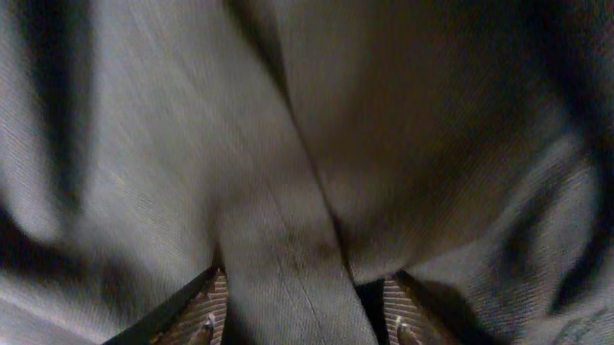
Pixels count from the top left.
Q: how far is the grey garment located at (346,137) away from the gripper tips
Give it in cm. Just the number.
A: 4.7
